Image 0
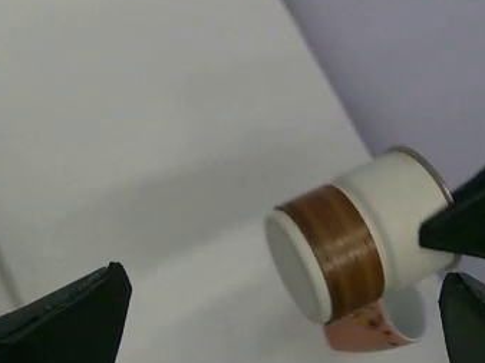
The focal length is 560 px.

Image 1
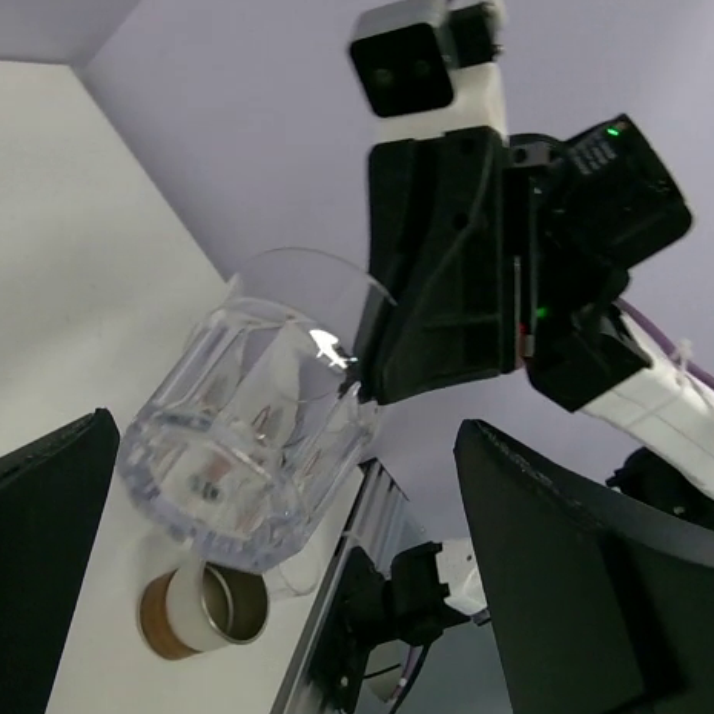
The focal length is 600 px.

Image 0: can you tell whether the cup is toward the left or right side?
right

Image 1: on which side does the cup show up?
left

